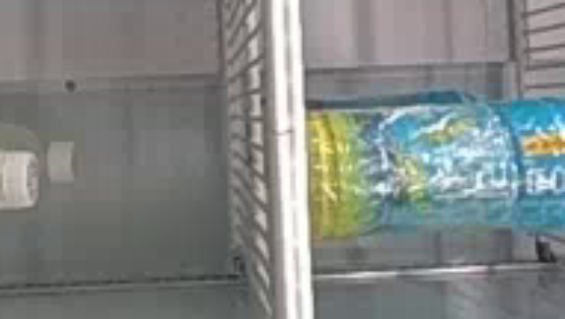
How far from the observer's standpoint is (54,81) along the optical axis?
1.905 ft

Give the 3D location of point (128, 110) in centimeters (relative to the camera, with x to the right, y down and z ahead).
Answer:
(-15.0, -4.7, 61.3)

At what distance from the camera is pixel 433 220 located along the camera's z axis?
0.328 meters

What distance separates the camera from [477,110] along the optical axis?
1.111 ft

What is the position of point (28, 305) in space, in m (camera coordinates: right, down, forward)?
(-0.212, 0.122, 0.529)

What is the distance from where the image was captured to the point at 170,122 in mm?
620

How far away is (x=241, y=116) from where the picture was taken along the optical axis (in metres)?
0.590

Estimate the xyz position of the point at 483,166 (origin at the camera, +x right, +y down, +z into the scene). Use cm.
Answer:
(9.5, 0.2, 32.3)

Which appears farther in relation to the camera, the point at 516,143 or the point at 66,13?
the point at 66,13

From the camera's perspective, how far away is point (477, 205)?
0.326 meters

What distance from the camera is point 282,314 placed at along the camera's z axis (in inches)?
10.92

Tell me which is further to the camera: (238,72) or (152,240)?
(152,240)

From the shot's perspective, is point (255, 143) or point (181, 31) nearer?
point (255, 143)

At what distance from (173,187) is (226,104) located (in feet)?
0.314

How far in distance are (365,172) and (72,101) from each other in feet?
1.256

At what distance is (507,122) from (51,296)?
0.405 metres

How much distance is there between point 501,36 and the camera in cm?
63.4

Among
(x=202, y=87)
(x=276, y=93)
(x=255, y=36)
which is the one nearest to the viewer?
(x=276, y=93)

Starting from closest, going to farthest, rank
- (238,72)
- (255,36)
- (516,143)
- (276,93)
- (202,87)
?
(276,93) < (516,143) < (255,36) < (238,72) < (202,87)

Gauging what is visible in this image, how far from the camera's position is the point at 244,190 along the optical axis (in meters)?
0.597

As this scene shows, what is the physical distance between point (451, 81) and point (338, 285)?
226mm

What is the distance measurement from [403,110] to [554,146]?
0.072 metres

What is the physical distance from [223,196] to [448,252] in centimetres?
21.8
